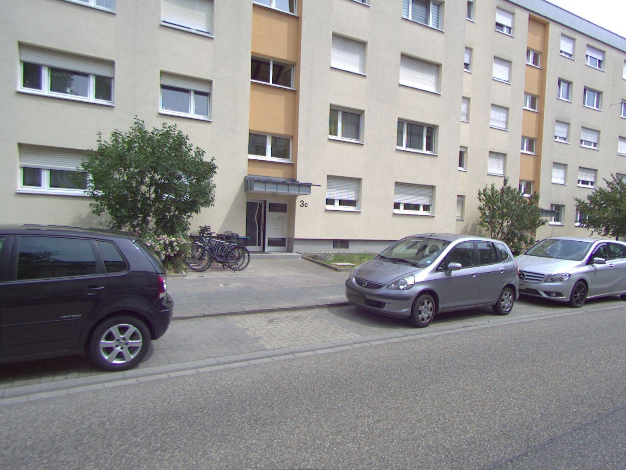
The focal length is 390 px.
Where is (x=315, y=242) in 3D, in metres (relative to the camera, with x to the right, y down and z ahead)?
(0.12, 0.29, 15.83)

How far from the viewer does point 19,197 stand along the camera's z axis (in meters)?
11.0

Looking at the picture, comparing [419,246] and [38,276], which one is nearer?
[38,276]

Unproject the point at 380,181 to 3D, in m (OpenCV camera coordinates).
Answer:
(2.98, -2.26, 17.07)

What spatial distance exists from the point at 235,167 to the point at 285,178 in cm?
190

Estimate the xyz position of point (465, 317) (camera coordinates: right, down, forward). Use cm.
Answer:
(281, 147, 716)

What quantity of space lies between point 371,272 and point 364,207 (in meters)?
10.2

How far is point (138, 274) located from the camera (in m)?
4.14

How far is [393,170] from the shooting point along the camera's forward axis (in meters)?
17.4

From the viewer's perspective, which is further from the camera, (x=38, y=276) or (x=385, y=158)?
(x=385, y=158)

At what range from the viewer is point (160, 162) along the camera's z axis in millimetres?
9742

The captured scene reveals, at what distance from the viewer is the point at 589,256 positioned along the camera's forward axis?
929 cm

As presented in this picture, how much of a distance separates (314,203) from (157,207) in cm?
661

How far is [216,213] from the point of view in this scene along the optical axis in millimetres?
13729

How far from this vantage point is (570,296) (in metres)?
9.02

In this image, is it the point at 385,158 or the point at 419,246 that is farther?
the point at 385,158

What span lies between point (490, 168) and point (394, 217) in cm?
1049

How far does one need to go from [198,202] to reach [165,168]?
1.62m

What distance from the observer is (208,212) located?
13602 mm

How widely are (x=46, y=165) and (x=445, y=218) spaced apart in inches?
645

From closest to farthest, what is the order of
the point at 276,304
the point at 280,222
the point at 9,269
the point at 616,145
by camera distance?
the point at 9,269, the point at 276,304, the point at 280,222, the point at 616,145

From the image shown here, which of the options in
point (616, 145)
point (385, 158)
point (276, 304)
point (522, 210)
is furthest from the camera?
point (616, 145)

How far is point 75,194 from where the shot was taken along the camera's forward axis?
1170 centimetres
